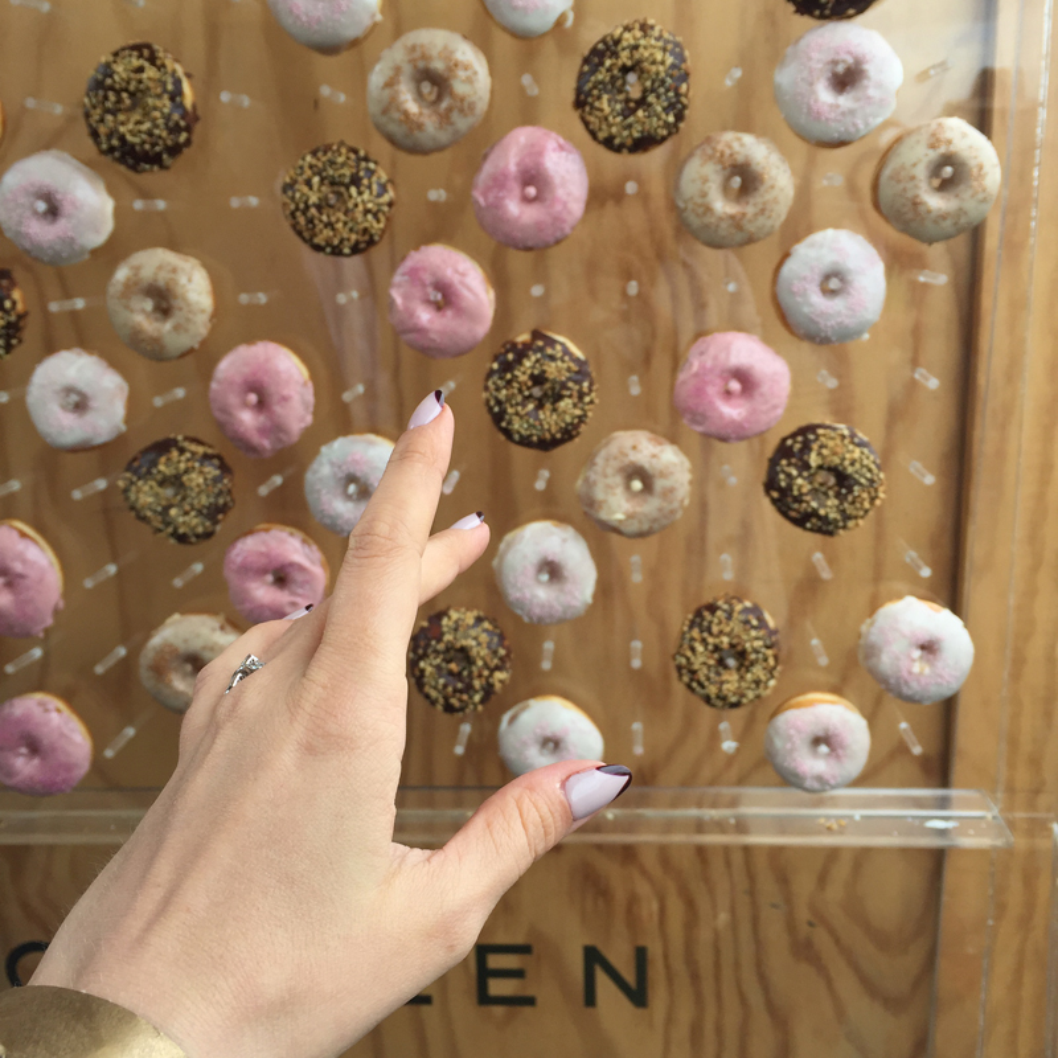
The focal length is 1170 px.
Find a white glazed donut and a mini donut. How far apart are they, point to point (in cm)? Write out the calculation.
White glazed donut: pixel (837, 83), depth ~ 67.2 cm
Mini donut: pixel (634, 87), depth ~ 67.1 cm
Difference in the image plane ~ 11.7 cm
Depth difference = 67.2 - 67.1 = 0.1 cm
Distance = sqrt(difference in the image plane**2 + depth difference**2) = sqrt(11.7**2 + 0.1**2) = 11.7 cm
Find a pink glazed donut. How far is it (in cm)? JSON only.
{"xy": [530, 189], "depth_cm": 68.2}
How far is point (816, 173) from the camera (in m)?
0.692
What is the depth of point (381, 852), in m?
0.473
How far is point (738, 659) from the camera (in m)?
0.723
